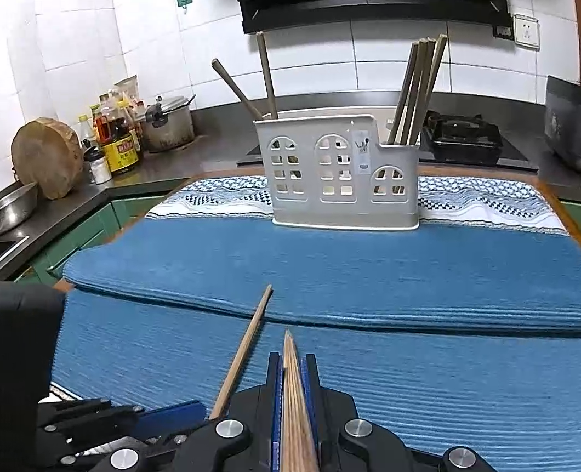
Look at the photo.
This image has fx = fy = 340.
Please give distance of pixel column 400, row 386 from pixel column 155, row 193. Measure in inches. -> 33.4 in
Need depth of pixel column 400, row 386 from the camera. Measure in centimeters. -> 21.8 cm
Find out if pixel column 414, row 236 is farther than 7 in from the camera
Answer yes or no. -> yes
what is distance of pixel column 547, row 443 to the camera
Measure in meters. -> 0.145 m
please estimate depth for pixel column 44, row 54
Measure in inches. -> 33.6 in
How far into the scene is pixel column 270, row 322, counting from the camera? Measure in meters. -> 0.300 m
